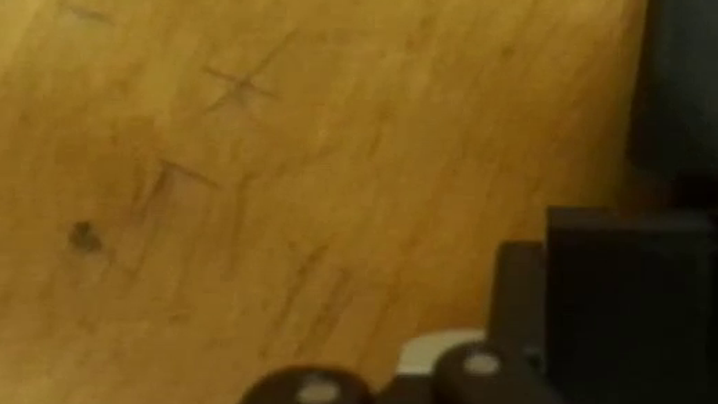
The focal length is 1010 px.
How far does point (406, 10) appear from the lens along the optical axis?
0.562 feet

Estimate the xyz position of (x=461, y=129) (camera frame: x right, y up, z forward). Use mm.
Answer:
(18, 12, 174)

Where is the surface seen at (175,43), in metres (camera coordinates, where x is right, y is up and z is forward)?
(-0.030, 0.026, 0.176)

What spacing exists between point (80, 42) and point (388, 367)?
75mm

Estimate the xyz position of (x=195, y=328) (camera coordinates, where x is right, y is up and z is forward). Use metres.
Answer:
(-0.027, -0.021, 0.183)

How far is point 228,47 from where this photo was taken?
17.5cm

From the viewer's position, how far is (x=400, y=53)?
0.566 feet

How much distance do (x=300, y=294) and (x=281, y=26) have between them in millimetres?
46

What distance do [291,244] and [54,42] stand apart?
50 mm

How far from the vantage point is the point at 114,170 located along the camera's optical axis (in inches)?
7.09

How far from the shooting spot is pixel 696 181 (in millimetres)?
171

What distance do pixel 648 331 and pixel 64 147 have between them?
0.100 metres

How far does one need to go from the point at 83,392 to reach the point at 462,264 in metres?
0.068

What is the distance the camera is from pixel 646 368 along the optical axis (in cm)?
14.9

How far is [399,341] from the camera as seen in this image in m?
0.181

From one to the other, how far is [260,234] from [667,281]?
0.071m

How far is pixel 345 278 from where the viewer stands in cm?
18.0

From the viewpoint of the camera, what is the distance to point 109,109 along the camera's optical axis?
0.586 feet
